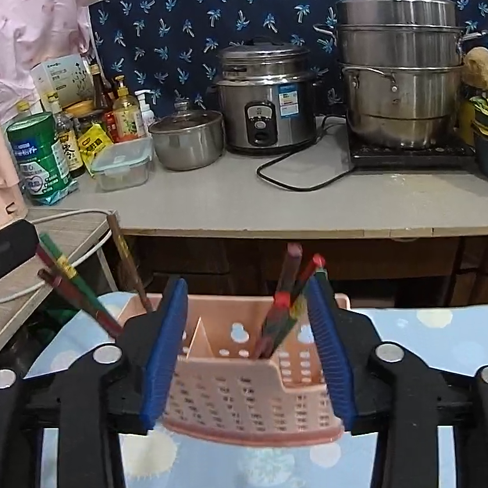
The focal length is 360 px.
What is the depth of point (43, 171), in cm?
75.4
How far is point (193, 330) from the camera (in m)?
0.31
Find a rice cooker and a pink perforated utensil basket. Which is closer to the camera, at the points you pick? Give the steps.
Rice cooker: at (266, 85), depth ~ 79.2 cm
Pink perforated utensil basket: at (227, 397), depth ~ 25.5 cm
Comparison: 25.5 < 79.2
Closer to the camera: pink perforated utensil basket
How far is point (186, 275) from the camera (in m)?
0.83
